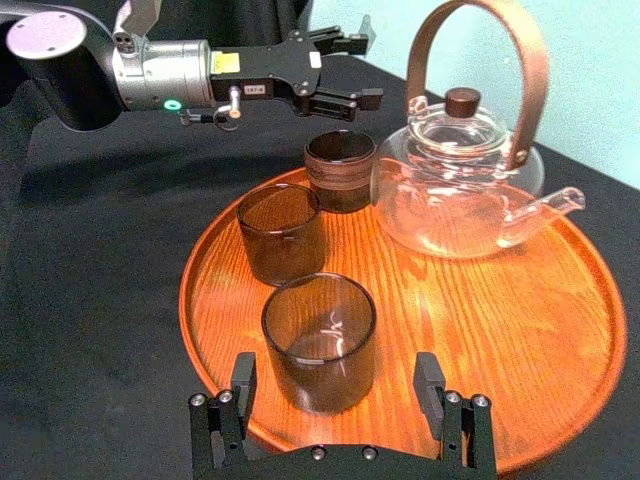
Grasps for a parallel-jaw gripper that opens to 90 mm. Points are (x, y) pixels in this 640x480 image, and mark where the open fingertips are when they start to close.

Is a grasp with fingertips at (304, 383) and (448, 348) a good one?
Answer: No

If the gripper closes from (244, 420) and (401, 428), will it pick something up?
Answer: No

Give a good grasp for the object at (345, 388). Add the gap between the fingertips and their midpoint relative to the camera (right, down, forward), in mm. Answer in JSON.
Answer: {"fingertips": [[252, 353], [392, 331]], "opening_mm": 86, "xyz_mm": [0, 59, 239]}

